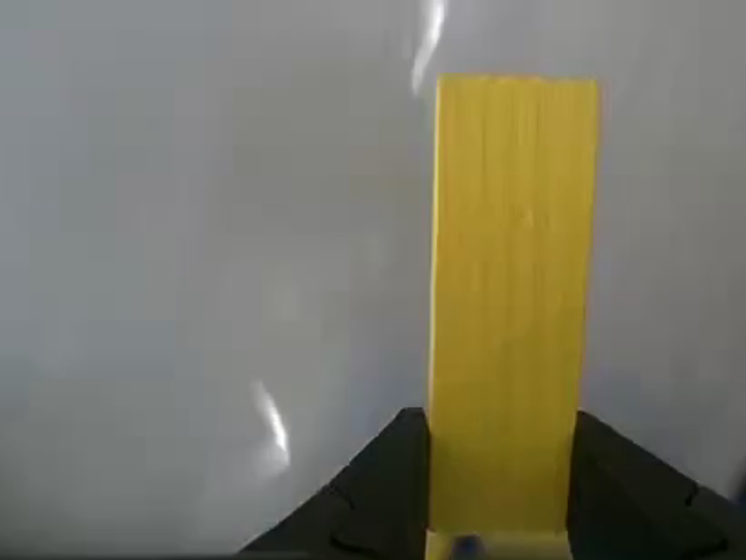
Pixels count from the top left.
- the yellow block at (515, 120) len: 3 in.
- the yellow block at (515, 120) grasp width: 1 in.
